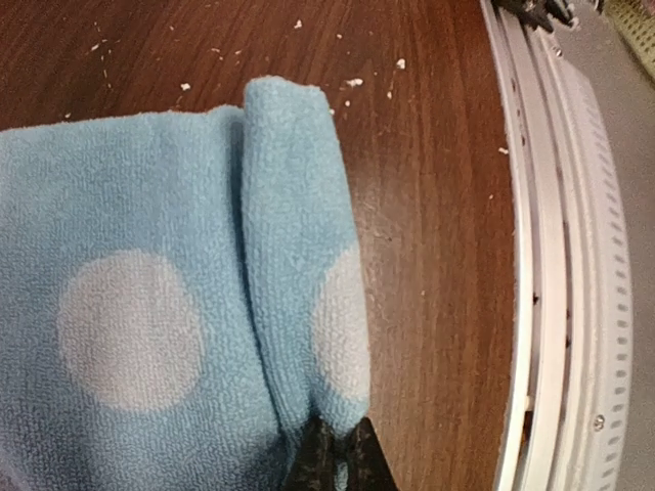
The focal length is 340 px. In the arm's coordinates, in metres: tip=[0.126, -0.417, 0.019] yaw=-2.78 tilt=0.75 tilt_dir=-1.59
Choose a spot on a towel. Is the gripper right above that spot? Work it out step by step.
Towel: pixel (182, 312)
Going straight down, the gripper lands at: (339, 434)
Gap right in the picture ≈ -0.045 m
Gap up in the picture ≈ 0.034 m
Picture right, in the arm's axes = (cos(yaw), sin(yaw)) = (cos(-2.78), sin(-2.78)) = (-0.935, -0.354)
Picture up, in the arm's axes = (-sin(yaw), cos(yaw)) = (0.354, -0.935)
Move = gap right × picture right + gap up × picture up = -0.045 × (-0.935, -0.354) + 0.034 × (0.354, -0.935) = (0.054, -0.016) m
Goal = tip + move = (0.126, -0.417) + (0.054, -0.016) = (0.180, -0.433) m
Distance to move = √(0.054² + (-0.016)²) = 0.056 m
Lined up (within 0.02 m)? 0.056 ≥ 0.02, so no
